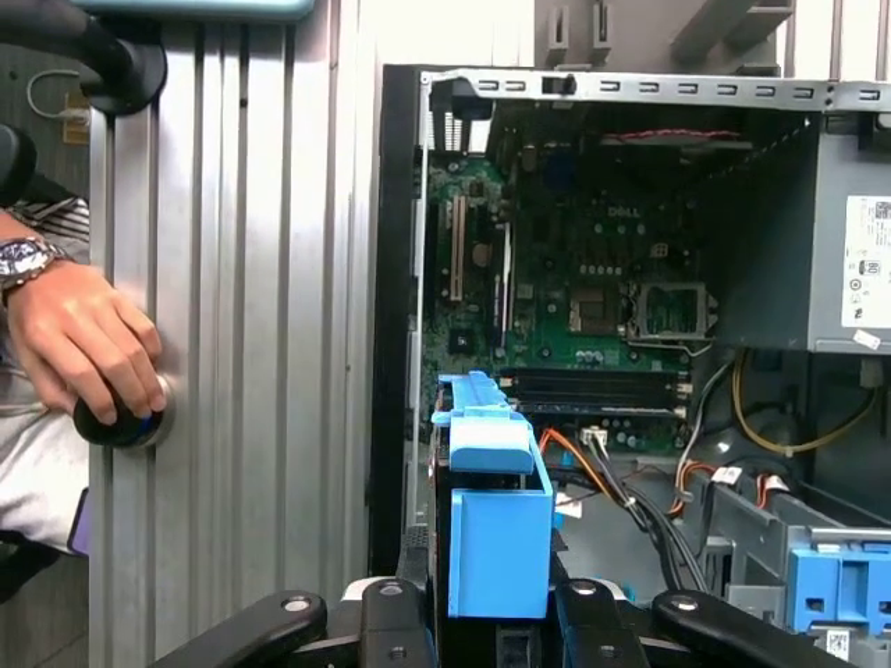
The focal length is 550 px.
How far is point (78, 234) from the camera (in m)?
0.769
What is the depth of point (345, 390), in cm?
49.3
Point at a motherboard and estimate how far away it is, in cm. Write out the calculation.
Pixel: (564, 291)
Endpoints: (564, 422), (572, 162)
Apparent span = sqrt((572 - 564)^2 + (422 - 162)^2) = 260 px
Actual span: about 21.5 cm
Distance from the camera = focal length * actual span / apparent span = 550 * 21.5 / 260 = 45.5 cm
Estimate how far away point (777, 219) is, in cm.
36.1
